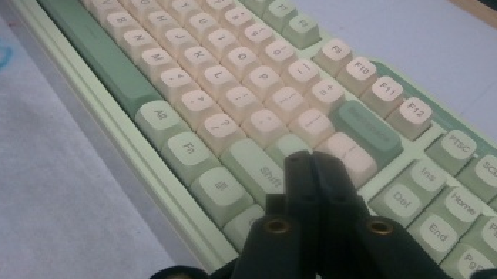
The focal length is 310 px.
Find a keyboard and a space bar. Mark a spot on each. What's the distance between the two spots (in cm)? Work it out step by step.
Keyboard: pixel (218, 84), depth ≈ 15.4 cm
Space bar: pixel (131, 90), depth ≈ 14.5 cm
Difference in the image plane ≈ 4.0 cm
Depth difference = 15.4 - 14.5 = 0.9 cm
Distance = √(difference in the image plane² + depth difference²) = √(4.0² + 0.9²) = 4.1 cm
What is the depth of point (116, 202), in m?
0.143
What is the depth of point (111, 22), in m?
0.168
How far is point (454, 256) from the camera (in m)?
0.125
